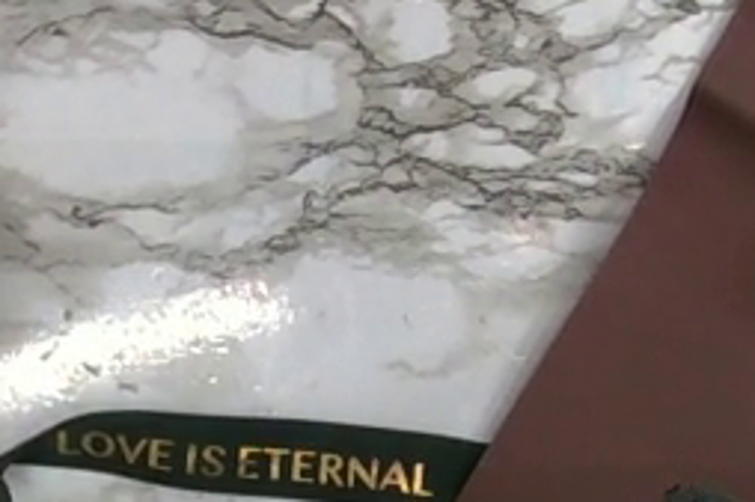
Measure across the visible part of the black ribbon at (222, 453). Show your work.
True span ≈ 13.2 cm
Edge pixels: (34, 436), (469, 477)
Span in the image = √((469 − 34)² + (477 − 436)²) = 437 px
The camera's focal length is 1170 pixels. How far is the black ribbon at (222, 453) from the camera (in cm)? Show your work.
Depth = focal length × true span ÷ span in the image = 1170 × 13.2 ÷ 437 = 35.3 cm
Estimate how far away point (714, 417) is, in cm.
37.5
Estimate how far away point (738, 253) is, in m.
0.377
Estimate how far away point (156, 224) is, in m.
0.356
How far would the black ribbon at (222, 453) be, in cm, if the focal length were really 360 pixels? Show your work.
Depth = focal length × true span ÷ span in the image = 360 × 13.2 ÷ 437 = 10.9 cm
